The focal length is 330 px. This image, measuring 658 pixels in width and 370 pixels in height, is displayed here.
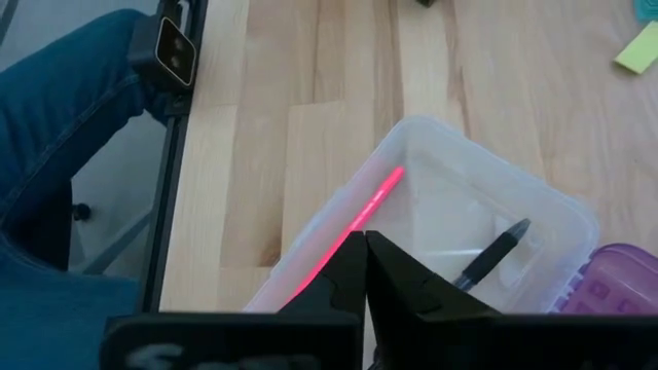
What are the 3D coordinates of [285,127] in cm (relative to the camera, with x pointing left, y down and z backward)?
(3.6, -4.8, -27.2)

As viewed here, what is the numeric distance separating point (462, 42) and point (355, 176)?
143 mm

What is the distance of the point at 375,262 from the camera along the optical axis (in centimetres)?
8.3

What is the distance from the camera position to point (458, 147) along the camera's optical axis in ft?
0.799

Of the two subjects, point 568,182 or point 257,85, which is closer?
point 568,182

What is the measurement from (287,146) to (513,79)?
0.183m

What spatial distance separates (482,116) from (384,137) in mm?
75

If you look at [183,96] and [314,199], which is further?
[183,96]

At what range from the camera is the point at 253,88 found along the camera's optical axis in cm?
28.9

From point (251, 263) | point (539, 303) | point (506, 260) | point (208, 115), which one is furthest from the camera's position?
point (208, 115)

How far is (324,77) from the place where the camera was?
281 millimetres

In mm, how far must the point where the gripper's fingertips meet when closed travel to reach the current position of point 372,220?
129

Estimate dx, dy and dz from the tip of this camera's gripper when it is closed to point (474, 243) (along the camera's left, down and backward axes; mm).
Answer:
(-86, 19, -111)

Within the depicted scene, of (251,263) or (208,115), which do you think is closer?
(251,263)

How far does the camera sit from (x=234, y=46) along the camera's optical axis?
306mm

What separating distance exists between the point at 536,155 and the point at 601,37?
113 millimetres

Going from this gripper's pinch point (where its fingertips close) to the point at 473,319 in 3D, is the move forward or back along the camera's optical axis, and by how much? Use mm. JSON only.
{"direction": "back", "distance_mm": 69}

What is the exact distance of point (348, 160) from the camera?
25.5cm

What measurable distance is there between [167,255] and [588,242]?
0.922ft

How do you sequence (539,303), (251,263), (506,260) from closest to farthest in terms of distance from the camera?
(539,303) < (506,260) < (251,263)

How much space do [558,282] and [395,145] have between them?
134mm

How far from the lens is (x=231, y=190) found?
0.864 ft

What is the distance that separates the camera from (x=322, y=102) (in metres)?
0.274

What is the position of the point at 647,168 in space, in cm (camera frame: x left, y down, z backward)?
(-21.2, -1.2, -22.0)

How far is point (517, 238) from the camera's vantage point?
21.1 centimetres

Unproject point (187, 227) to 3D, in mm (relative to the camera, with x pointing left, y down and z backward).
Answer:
(112, 32, -260)

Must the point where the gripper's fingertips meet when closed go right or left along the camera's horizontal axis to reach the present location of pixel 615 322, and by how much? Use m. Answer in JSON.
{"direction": "right", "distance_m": 0.019}
